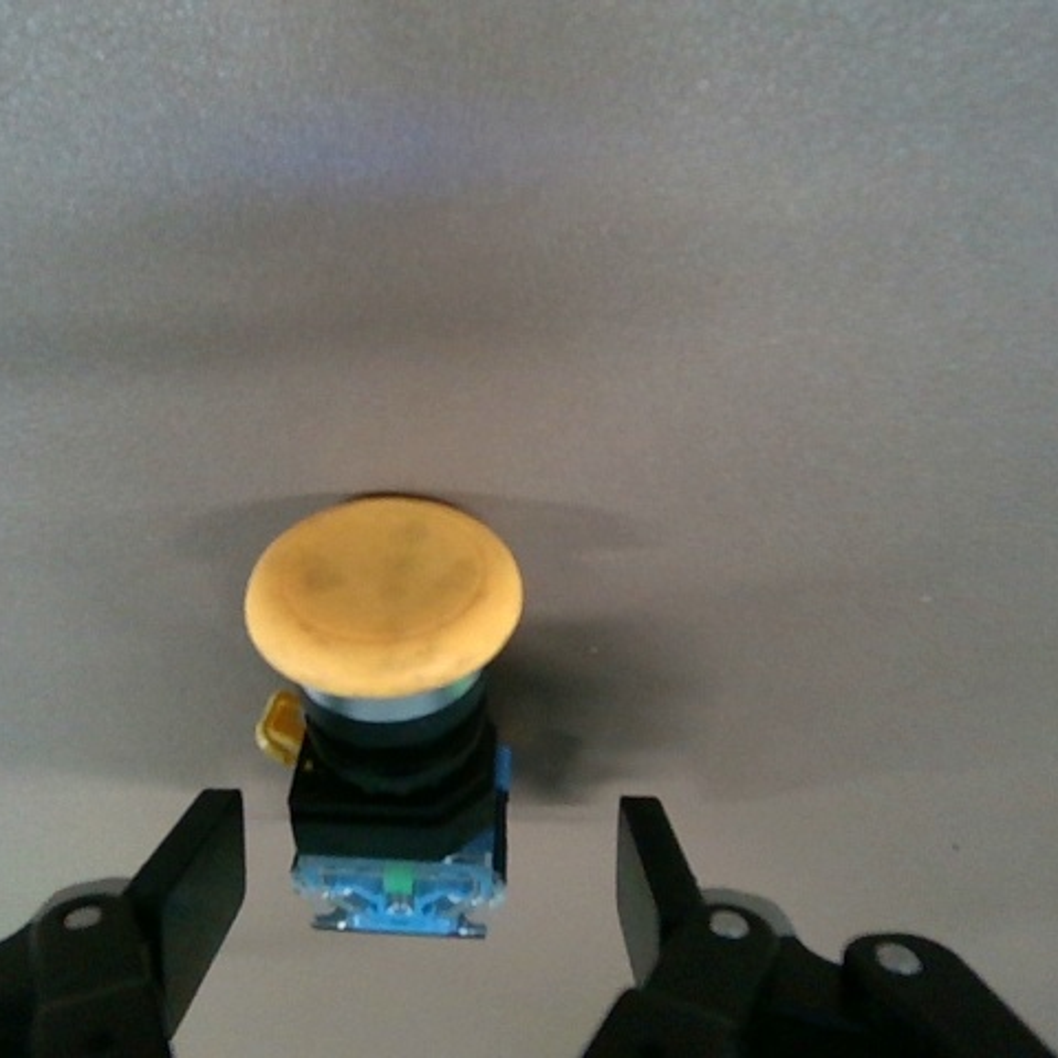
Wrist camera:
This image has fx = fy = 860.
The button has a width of 4 centimeters.
